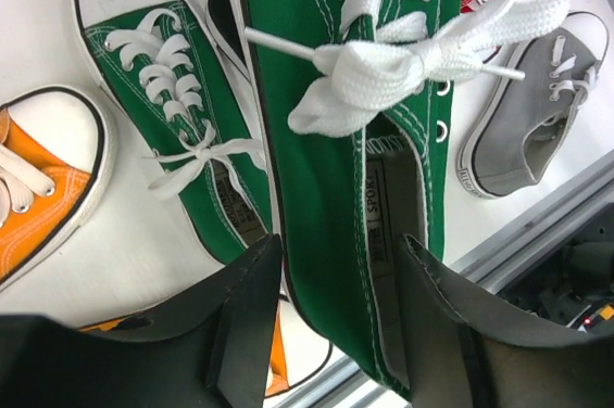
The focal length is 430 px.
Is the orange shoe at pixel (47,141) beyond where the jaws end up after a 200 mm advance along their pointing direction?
Nope
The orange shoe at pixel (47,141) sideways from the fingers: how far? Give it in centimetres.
For the orange shoe at pixel (47,141): 18.7 cm left.
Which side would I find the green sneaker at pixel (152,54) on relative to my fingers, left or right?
I'd say left.
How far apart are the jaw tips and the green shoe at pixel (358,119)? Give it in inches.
The green shoe at pixel (358,119) is 2.3 in away.
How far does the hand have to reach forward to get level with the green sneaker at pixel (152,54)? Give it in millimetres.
Roughly 176 mm.
